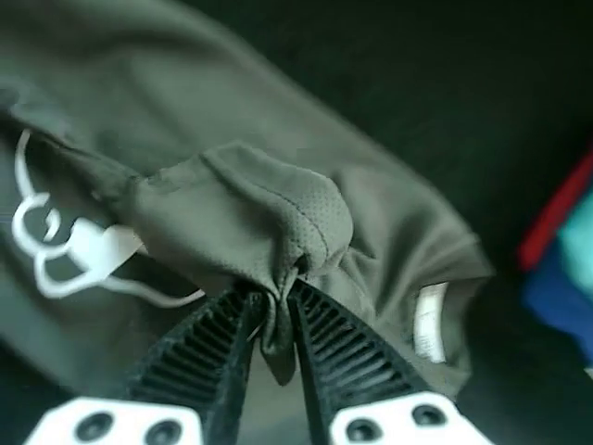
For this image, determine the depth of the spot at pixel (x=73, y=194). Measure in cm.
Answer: Maybe 19.3 cm.
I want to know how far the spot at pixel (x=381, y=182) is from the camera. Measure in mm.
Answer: About 221 mm from the camera.
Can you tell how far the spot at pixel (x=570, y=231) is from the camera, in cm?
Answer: Somewhere near 19.3 cm.
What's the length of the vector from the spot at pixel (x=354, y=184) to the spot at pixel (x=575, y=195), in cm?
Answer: Best guess: 13.1 cm.
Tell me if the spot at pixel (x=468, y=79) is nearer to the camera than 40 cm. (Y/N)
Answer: Y
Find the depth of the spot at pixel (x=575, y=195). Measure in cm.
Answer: Approximately 23.9 cm.
